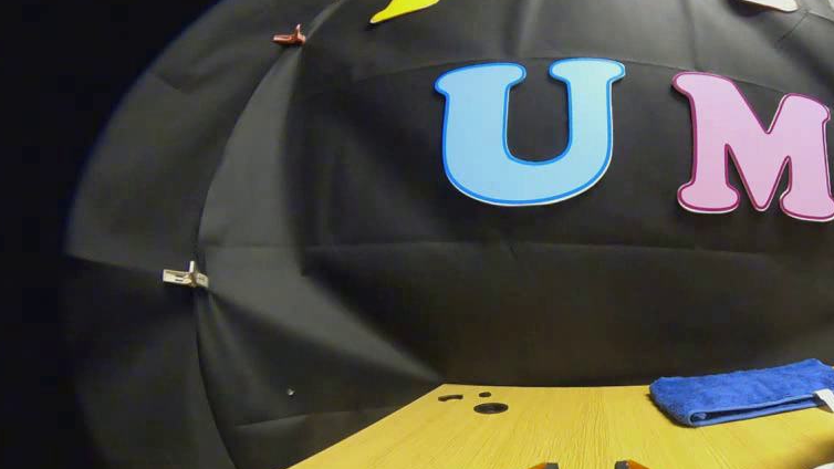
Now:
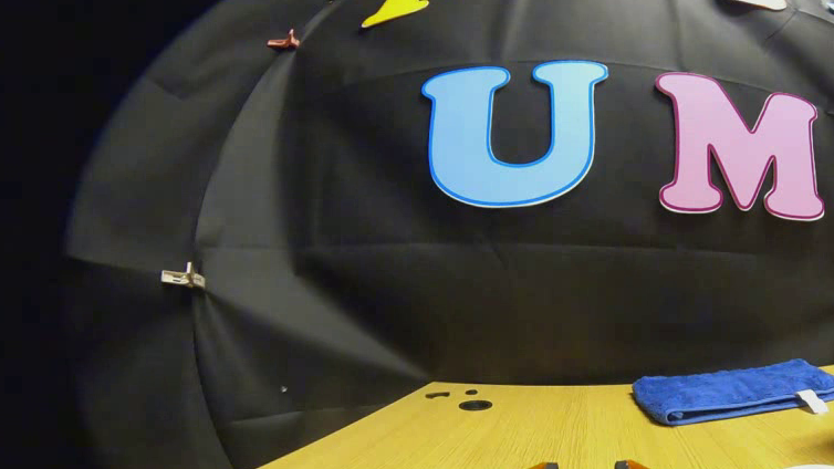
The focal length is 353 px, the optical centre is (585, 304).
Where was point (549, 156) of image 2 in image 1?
[566, 154]
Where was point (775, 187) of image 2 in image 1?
[791, 188]
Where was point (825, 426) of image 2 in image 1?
out of view
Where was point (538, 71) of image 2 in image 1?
[554, 68]
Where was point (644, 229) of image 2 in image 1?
[661, 229]
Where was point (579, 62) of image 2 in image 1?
[595, 60]
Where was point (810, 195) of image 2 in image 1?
[824, 195]
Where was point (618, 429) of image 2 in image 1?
[639, 431]
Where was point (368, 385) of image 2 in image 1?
[378, 387]
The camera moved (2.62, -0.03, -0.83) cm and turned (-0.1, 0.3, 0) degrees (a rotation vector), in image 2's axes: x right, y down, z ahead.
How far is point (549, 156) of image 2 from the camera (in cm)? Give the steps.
In image 1: (566, 154)
Lens distortion: too large to triangulate
Depth by eye ≈ 54.0 cm
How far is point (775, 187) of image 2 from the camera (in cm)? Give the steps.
In image 1: (791, 188)
Lens distortion: too large to triangulate
Depth by eye ≈ 58.2 cm
